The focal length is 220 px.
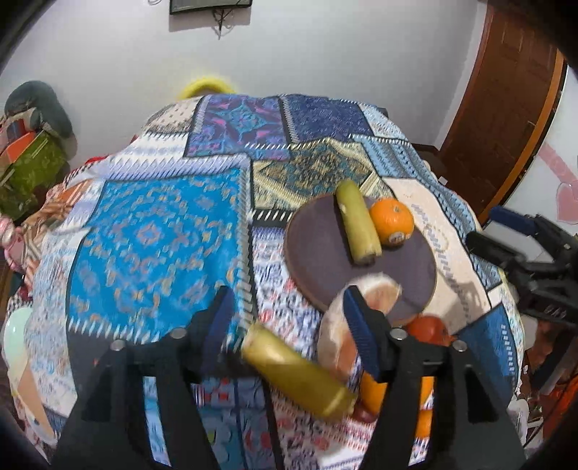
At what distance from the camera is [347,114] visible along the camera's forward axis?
48.5 centimetres

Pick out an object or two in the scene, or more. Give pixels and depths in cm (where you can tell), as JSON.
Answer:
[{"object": "brown door", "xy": [506, 108]}, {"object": "orange", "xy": [391, 222], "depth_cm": 24.4}, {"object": "patchwork cloth", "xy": [151, 231], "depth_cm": 23.0}, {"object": "dark round plate", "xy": [318, 246], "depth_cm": 25.4}, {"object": "pale round fruit", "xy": [346, 325]}, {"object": "red fruit", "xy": [429, 329], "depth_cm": 16.3}]

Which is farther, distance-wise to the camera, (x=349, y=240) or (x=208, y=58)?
(x=208, y=58)

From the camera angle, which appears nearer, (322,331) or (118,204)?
(322,331)

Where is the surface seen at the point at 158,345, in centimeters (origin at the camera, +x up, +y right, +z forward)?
(-4.1, -4.8, 6.3)

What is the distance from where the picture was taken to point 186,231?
25.1cm

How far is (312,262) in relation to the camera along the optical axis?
0.771ft

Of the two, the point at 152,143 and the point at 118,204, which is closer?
the point at 118,204

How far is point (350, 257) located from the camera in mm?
254

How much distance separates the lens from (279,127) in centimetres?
44.9

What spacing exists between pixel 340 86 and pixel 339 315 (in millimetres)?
1447

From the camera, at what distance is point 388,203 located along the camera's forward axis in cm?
25.8

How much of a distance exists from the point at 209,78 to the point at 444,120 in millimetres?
2069

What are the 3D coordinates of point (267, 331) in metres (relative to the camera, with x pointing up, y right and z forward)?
(-0.080, -0.018, 0.168)

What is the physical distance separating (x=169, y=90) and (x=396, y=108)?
5.199ft

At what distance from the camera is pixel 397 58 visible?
3.388 ft

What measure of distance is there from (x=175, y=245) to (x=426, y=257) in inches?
12.21

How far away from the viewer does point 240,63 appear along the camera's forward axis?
2.986ft
